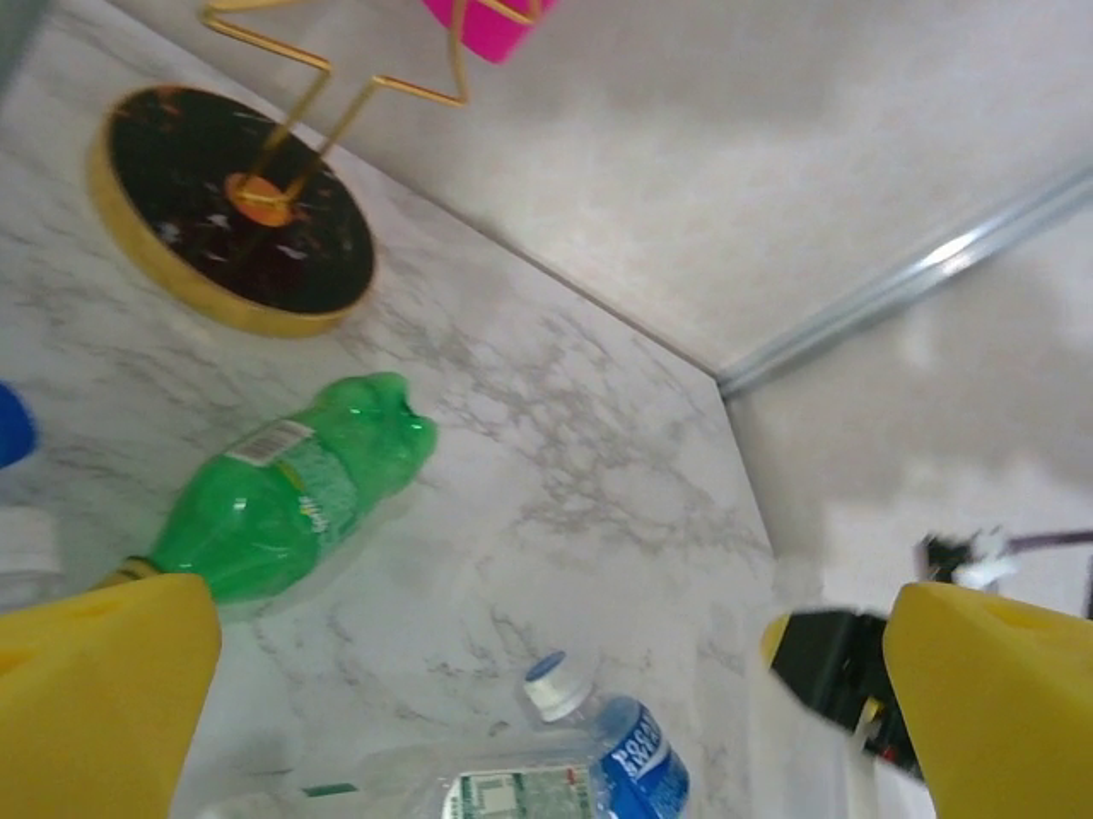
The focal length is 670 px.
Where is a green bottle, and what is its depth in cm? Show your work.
Location: (282, 495)
Edges: (227, 453), (321, 559)
Apparent span = √((321 − 227)² + (559 − 453)²) = 142 px
Physical span ≈ 5.4 cm
Depth = focal length × physical span / apparent span = 670 × 5.4 / 142 = 25.5 cm
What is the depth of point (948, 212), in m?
0.656
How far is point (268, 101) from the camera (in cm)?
45.1
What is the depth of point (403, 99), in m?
0.474
